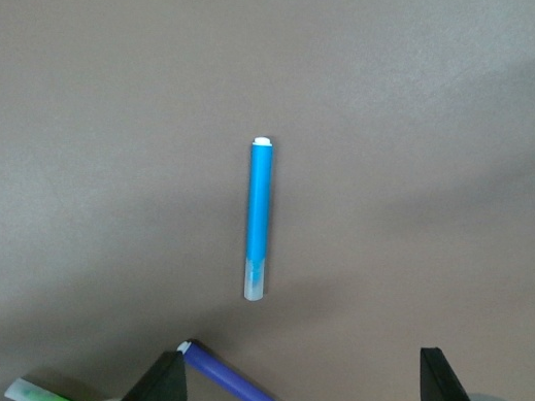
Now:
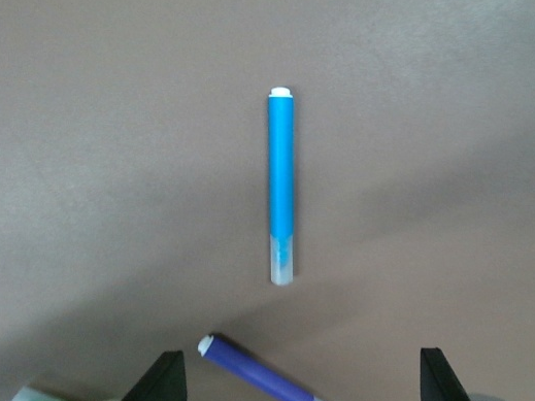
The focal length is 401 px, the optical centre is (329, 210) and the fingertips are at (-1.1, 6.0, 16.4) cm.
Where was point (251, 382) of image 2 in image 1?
[220, 385]
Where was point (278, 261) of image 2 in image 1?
[251, 280]
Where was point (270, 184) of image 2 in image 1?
[248, 215]
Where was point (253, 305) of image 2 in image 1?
[226, 316]
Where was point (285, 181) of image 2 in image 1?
[261, 214]
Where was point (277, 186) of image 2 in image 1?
[254, 217]
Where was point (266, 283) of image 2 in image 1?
[240, 297]
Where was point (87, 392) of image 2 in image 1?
[72, 384]
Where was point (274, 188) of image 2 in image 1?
[252, 219]
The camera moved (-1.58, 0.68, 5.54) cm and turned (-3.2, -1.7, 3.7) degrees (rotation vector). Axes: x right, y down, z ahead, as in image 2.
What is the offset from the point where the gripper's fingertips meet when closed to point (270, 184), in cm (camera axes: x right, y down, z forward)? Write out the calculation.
Same point in image 1: (248, 215)
Lens distortion: small, but the shift is too small to rely on once the turn is undone
Estimated depth ≈ 26.4 cm
Right of the camera = (x - centre x) · depth / focal length = (270 - 329) · 26.4 / 401 = -3.9 cm
Down from the camera = (y - centre y) · depth / focal length = (184 - 210) · 26.4 / 401 = -1.7 cm
Offset = (right, down, depth) - fingertips = (-3.9, -1.7, 26.4) - (-1.1, 6.0, 16.4) = (-2.8, -7.7, 10.0) cm
Would the fingertips close on that exact spot? no
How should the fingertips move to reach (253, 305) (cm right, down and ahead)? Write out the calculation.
Same point in image 1: (226, 316)
Lens distortion: small
Without the rotation = (226, 316) rotated by (3.2, 1.7, -3.7) degrees = (246, 298)
Shift in x = 246 - 253 = -7 px, too small to triangulate
Estimated depth ≈ 29.3 cm
Right of the camera = (x - centre x) · depth / focal length = (253 - 329) · 29.3 / 401 = -5.6 cm
Down from the camera = (y - centre y) · depth / focal length = (305 - 210) · 29.3 / 401 = 6.9 cm
Offset = (right, down, depth) - fingertips = (-5.6, 6.9, 29.3) - (-1.1, 6.0, 16.4) = (-4.5, 0.9, 12.9) cm
Would the fingertips close on that exact spot? no
